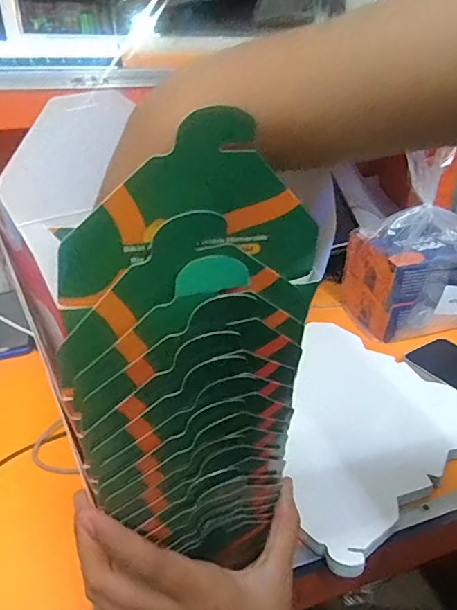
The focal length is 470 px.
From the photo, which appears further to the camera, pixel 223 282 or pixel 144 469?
pixel 144 469

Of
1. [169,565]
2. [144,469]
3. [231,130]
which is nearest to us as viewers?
[231,130]

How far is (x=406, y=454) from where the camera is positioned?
428mm

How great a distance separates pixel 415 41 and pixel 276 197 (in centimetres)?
6.6

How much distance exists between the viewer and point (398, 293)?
0.571m

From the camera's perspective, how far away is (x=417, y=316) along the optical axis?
1.924ft

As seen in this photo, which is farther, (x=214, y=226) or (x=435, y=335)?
(x=435, y=335)

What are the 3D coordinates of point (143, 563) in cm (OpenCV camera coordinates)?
(-3.9, 11.9, 21.6)

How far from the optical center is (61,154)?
8.62 inches

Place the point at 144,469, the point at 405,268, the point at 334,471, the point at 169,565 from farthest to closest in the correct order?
the point at 405,268, the point at 334,471, the point at 169,565, the point at 144,469

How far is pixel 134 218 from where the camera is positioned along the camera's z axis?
0.508 ft

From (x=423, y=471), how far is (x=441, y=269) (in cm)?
26.5

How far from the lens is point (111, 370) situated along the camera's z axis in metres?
0.169

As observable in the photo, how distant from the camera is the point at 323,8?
7.552 ft

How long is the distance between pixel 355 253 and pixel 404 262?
3.29 inches

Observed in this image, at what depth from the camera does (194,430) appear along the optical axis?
0.193 m

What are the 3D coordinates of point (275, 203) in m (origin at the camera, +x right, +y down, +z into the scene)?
(0.017, -0.036, 0.170)

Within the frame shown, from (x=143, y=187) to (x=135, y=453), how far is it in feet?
0.353

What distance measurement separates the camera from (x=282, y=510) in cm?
27.1

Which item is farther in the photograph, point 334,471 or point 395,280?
point 395,280

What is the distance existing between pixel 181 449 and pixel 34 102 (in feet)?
1.416

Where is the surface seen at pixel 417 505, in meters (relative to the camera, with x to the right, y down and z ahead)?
(0.160, 0.170, 0.391)

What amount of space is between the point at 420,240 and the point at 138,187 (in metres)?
0.548
